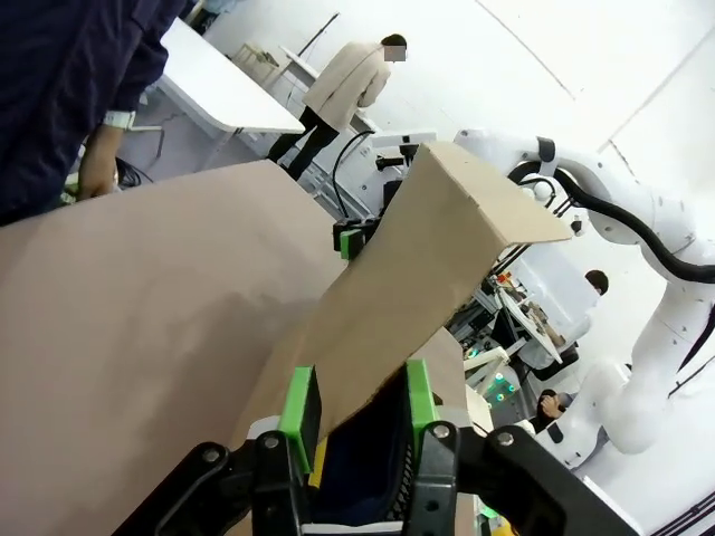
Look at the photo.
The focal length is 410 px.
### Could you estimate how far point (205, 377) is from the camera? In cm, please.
Roughly 33.1 centimeters

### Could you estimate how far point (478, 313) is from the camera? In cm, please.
Roughly 249.3 centimeters

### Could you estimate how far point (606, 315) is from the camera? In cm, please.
Roughly 360.1 centimeters

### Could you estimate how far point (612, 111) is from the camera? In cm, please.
Roughly 331.3 centimeters

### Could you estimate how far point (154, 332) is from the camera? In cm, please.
Roughly 32.1 centimeters

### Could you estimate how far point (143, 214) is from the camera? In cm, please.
Roughly 40.9 centimeters

